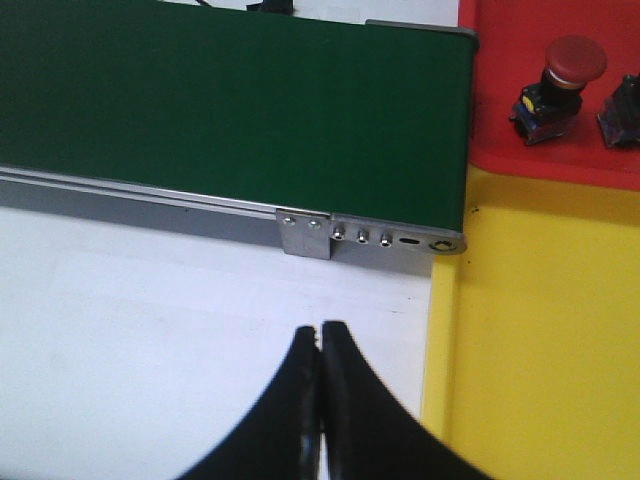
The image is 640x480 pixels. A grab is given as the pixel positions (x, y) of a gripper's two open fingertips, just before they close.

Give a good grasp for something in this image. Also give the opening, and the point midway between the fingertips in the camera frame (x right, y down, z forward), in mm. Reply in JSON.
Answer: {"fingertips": [[518, 69], [601, 106]], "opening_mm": 59, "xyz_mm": [167, -97, 342]}

